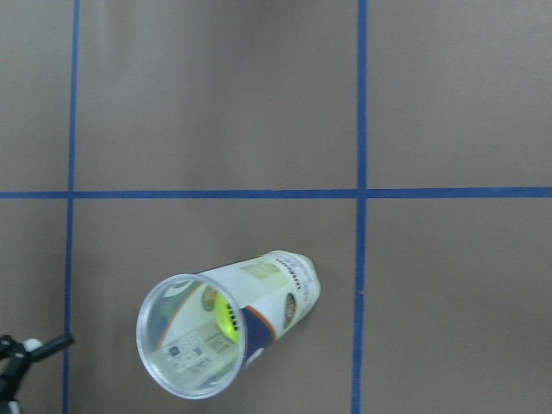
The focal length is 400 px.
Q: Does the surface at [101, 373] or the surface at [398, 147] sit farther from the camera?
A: surface at [101, 373]
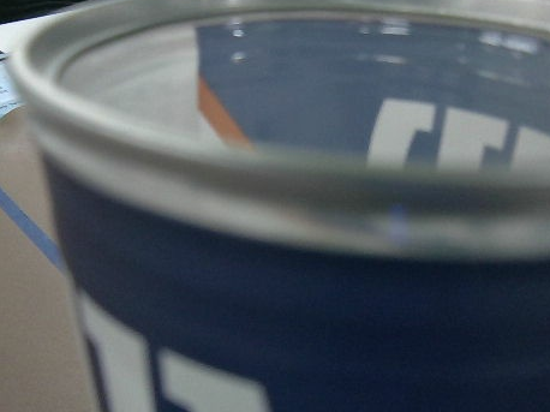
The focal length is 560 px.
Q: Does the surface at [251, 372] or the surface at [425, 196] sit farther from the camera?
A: surface at [425, 196]
